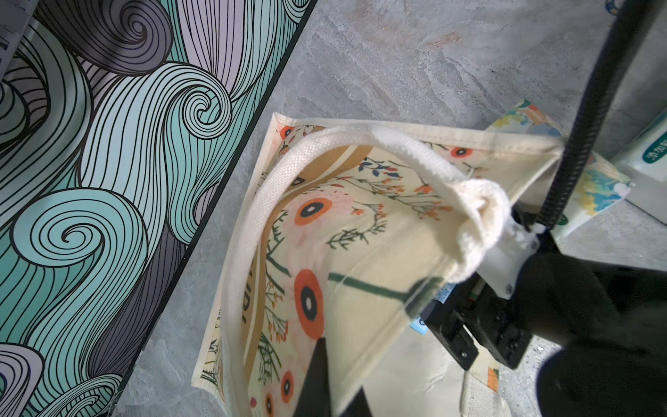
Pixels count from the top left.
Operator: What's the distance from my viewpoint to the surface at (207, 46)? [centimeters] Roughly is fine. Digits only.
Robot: 42
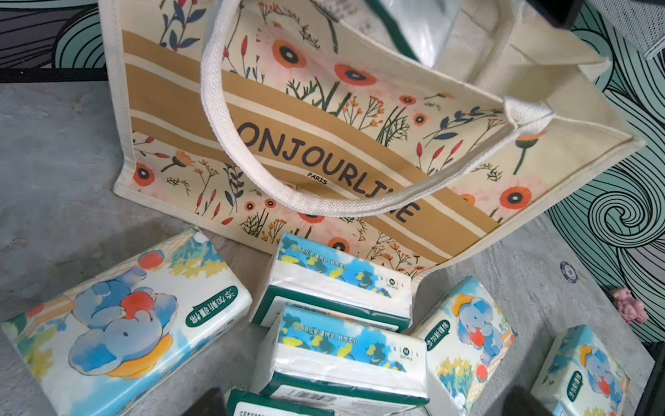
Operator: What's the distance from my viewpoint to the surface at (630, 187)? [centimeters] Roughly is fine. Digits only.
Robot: 59
